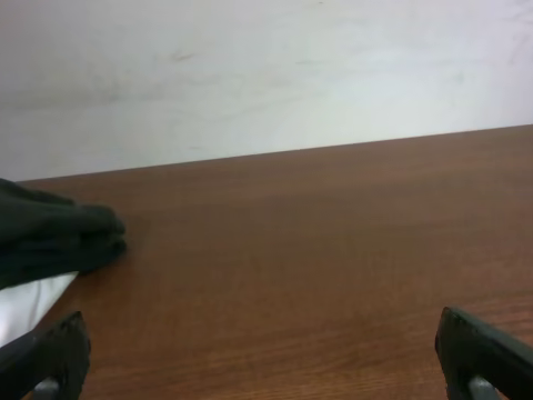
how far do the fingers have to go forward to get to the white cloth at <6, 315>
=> 14.4 cm
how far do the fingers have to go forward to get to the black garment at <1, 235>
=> 16.8 cm
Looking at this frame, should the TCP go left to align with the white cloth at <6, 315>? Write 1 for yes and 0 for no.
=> 1
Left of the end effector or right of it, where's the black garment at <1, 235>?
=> left
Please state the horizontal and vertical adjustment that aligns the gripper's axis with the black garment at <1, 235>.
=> left 20.6 cm, then down 7.5 cm
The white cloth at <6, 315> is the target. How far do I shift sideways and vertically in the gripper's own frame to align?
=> left 20.6 cm, then down 13.5 cm
